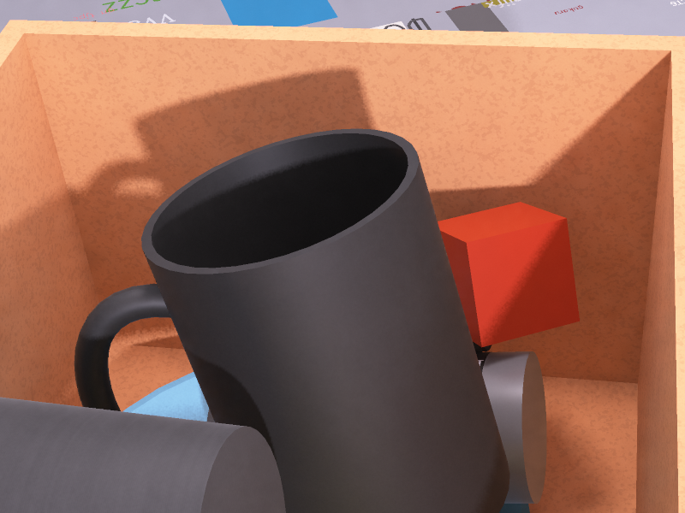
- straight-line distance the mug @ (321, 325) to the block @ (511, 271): 12.7 centimetres
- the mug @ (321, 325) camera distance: 33.3 centimetres
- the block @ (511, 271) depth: 44.3 centimetres
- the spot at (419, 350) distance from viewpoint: 35.0 centimetres
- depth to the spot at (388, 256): 33.5 centimetres
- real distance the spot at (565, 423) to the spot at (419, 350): 20.4 centimetres
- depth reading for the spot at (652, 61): 44.4 centimetres
